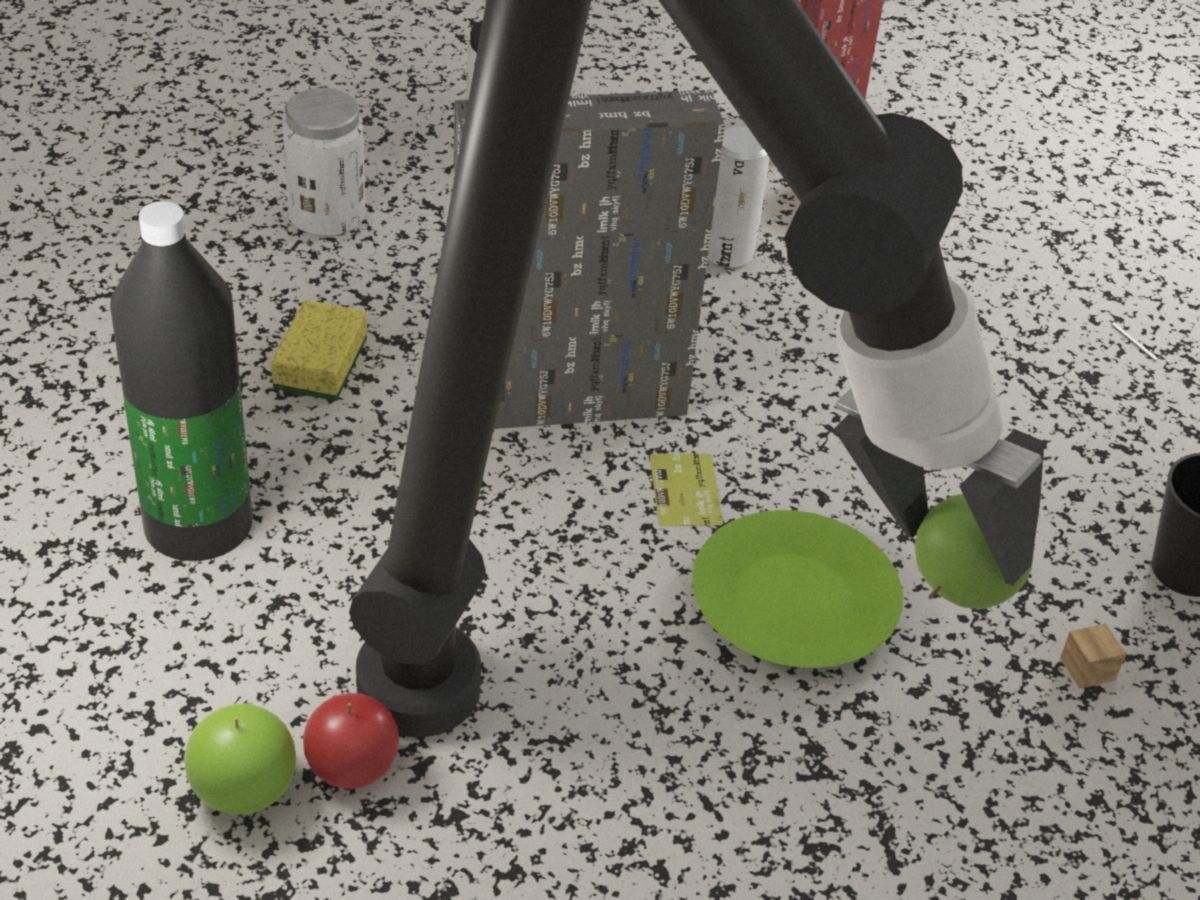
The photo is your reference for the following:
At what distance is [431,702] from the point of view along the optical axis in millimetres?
1370

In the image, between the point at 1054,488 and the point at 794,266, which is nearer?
the point at 794,266

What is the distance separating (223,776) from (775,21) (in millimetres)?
670

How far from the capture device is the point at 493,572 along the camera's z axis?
1.514 metres

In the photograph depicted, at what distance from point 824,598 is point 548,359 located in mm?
308

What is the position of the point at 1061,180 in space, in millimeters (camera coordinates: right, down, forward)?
(484, -282, 1966)

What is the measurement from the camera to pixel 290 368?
5.354 feet

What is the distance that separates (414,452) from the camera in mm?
1214

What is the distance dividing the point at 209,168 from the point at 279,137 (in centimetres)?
8.7

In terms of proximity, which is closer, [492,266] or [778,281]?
[492,266]

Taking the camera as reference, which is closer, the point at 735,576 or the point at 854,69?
the point at 735,576

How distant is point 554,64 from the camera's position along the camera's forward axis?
98.5 cm

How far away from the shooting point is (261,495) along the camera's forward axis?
1.560m

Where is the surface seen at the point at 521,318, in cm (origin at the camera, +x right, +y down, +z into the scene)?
(-6.5, -10.9, 155.3)

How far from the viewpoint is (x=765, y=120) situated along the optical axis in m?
0.916

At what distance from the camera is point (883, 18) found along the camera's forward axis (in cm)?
218.1

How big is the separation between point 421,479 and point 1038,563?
0.593 meters
